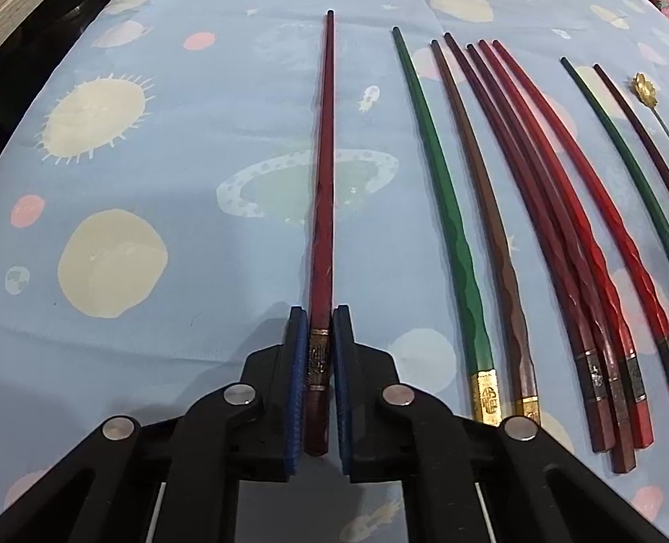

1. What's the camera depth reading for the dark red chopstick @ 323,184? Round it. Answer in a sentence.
The dark red chopstick @ 323,184 is at a depth of 16 cm.
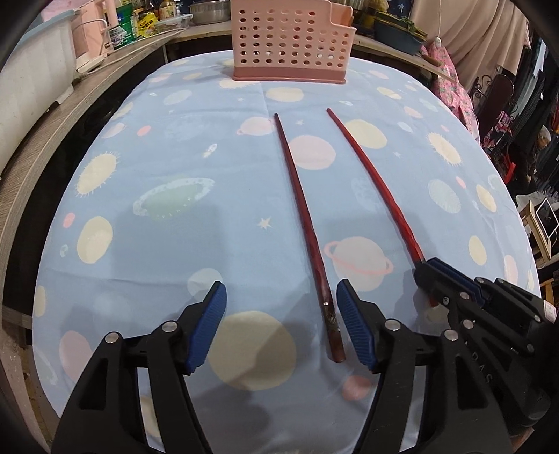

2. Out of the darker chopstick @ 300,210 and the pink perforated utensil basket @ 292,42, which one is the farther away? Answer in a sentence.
Comparing how far the darker chopstick @ 300,210 and the pink perforated utensil basket @ 292,42 are from the camera, the farther is the pink perforated utensil basket.
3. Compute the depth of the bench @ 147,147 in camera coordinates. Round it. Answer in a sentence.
The camera sees the bench @ 147,147 at a depth of 19 cm.
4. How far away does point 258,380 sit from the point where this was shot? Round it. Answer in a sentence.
Point 258,380 sits 10 cm from the camera.
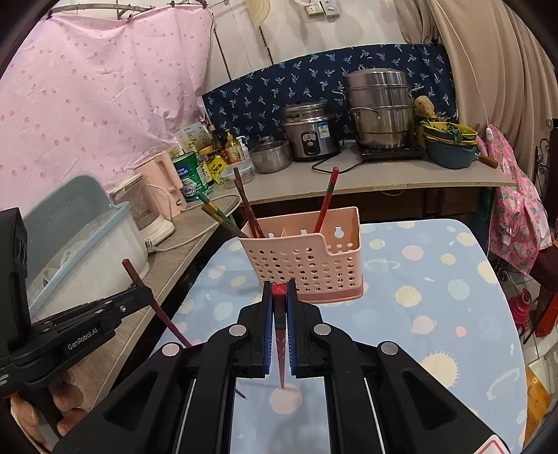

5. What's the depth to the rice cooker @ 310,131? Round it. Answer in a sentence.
In camera coordinates, the rice cooker @ 310,131 has a depth of 84 cm.
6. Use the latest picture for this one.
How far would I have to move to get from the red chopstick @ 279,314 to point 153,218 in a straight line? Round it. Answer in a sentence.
Going straight from the red chopstick @ 279,314 to point 153,218 covers 68 cm.
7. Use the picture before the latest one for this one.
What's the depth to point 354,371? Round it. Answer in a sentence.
Seen from the camera, point 354,371 lies at a depth of 11 cm.
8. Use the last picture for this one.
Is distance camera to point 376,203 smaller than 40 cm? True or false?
false
